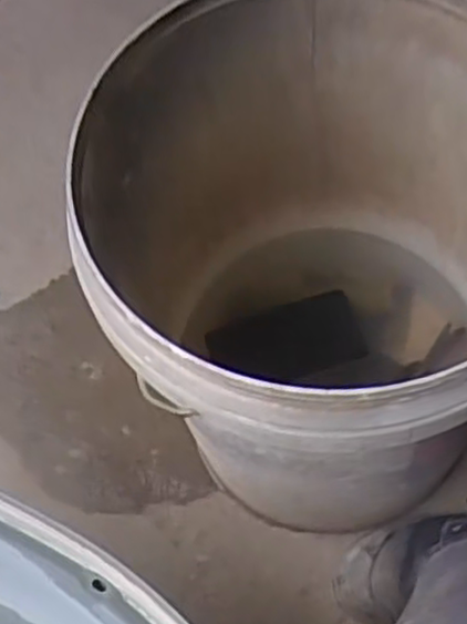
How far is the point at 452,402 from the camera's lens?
41.7 cm

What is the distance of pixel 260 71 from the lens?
61.2 cm

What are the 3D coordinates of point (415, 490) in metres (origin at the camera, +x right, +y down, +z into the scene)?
(0.168, 0.164, 0.702)

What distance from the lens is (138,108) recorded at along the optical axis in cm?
56.4

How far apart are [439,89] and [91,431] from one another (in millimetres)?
460

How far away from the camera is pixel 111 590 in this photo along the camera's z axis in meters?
0.465

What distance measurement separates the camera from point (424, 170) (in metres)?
0.657

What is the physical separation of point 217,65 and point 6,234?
45.9 centimetres

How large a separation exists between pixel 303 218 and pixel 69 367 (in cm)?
29.8

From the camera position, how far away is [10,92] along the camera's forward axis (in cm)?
105.1

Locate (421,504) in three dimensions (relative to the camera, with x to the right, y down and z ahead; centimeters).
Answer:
(17.6, 18.1, 71.4)

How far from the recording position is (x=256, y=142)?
2.119 feet

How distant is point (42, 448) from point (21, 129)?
0.418m

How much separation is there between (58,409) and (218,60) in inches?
15.60

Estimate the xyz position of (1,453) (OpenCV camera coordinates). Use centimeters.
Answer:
(-22.5, 14.2, 79.4)

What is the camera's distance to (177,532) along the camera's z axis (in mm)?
745

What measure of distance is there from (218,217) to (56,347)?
274mm

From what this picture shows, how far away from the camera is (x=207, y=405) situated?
44.2 cm
